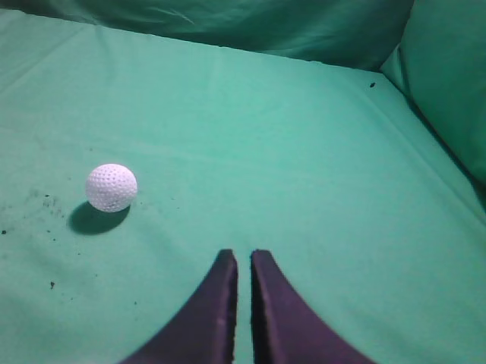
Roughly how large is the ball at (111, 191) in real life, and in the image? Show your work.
Real size ≈ 3.9 cm
Endpoints: (111, 164), (111, 212)
Size in pixels = 212 - 164 = 48 px
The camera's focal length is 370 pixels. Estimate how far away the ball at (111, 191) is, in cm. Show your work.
Depth = focal length · real size / size in pixels = 370 · 3.9 / 48 = 30.1 cm
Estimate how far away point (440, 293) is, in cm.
29.9
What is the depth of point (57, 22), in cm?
62.3
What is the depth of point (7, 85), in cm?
43.5
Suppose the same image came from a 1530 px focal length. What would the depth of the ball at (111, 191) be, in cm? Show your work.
Depth = focal length · real size / size in pixels = 1530 · 3.9 / 48 = 124.3 cm
